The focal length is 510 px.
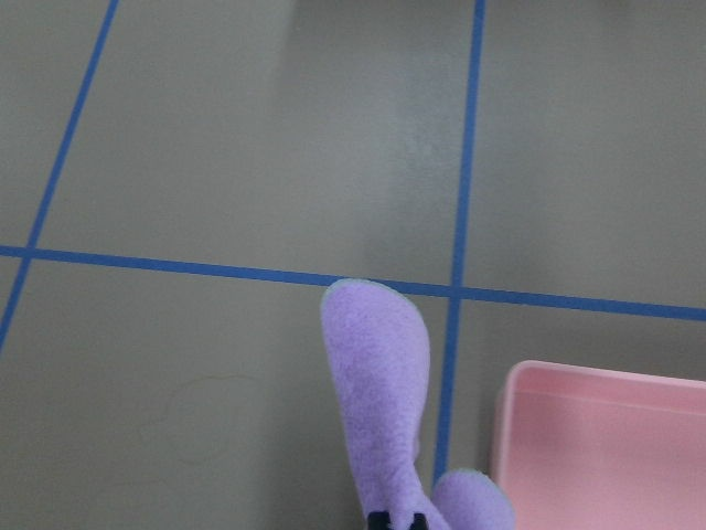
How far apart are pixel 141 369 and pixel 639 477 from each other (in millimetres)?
407

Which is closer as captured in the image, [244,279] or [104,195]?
[244,279]

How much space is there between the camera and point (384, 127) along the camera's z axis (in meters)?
0.489

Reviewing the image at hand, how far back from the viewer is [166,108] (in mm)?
515

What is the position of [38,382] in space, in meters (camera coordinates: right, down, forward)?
(-0.272, 0.103, 0.438)

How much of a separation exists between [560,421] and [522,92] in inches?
11.85

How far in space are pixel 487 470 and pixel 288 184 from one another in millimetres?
299

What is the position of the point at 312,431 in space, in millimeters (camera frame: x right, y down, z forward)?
(-34, 136, 414)

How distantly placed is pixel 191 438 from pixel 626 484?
0.341 meters

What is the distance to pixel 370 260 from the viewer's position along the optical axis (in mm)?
453

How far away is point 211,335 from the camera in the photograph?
1.456 ft

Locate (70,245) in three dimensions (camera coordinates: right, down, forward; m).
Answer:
(-0.267, -0.017, 0.479)

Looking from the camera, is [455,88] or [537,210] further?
[455,88]

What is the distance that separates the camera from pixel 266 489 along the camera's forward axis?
404mm

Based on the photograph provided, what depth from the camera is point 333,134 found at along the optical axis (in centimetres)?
49.1

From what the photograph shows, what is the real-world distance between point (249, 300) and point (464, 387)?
19.7 centimetres

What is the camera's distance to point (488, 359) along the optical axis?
42.0 cm

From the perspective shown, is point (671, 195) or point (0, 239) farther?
point (0, 239)

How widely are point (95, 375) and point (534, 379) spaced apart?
359 millimetres

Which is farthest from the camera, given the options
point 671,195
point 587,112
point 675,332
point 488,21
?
point 488,21

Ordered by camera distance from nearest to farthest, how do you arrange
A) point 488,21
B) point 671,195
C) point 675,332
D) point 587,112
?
point 675,332, point 671,195, point 587,112, point 488,21

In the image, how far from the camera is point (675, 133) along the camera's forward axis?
0.466 meters

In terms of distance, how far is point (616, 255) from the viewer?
1.435 ft
